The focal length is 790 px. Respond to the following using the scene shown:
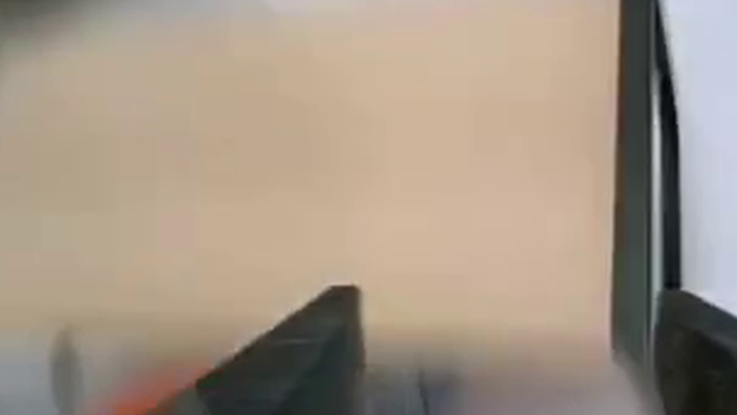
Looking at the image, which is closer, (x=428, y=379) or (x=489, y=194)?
(x=489, y=194)

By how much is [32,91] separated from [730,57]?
1.360 feet

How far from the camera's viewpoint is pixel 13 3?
0.748m

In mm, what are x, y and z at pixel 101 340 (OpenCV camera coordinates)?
(-123, 62, 381)

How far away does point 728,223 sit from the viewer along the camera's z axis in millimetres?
436

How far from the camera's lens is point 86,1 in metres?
0.710

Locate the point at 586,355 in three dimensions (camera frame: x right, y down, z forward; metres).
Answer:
(0.082, 0.055, 0.293)

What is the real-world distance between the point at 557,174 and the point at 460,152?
0.045 meters

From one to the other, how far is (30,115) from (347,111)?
19.0cm

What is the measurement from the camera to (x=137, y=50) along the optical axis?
1.443 feet

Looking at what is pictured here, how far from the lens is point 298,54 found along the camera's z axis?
1.308ft

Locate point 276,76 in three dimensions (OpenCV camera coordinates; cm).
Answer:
(-4.5, -6.5, 39.8)

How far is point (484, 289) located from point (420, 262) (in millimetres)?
30

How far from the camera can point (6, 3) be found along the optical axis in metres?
0.752

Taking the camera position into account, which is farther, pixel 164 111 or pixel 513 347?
pixel 164 111

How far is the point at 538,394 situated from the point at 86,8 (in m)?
0.514

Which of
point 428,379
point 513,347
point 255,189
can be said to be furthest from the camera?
point 428,379

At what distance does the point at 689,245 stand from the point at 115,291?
0.307 metres

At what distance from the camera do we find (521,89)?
0.346 meters

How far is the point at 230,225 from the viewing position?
372 mm

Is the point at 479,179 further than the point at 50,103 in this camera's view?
No

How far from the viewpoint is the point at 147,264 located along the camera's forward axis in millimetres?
380

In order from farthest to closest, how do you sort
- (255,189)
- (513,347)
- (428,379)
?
(428,379), (255,189), (513,347)
